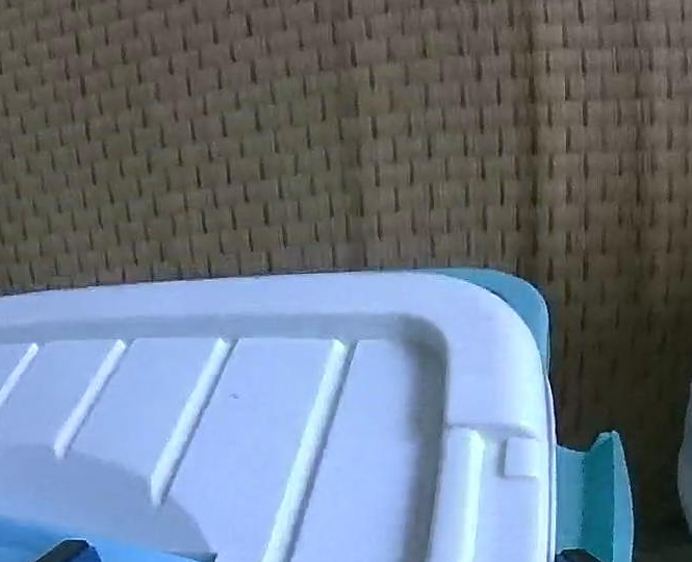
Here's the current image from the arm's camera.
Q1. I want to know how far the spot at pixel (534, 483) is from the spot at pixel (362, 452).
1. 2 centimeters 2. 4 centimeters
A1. 2.

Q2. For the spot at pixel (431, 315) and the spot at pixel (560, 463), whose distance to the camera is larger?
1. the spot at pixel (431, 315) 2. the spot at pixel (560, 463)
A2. 2.

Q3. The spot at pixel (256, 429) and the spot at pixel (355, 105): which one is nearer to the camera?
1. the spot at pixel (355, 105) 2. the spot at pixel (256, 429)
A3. 2.

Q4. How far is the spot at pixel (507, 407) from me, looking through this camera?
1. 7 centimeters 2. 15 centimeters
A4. 2.

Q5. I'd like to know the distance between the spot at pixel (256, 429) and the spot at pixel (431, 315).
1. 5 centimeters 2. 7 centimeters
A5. 1.

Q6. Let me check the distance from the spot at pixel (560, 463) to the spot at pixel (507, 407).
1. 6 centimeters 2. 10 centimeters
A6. 2.

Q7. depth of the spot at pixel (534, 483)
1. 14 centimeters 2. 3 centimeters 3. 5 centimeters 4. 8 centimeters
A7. 1.

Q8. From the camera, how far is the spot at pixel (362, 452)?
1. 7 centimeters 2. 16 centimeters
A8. 2.

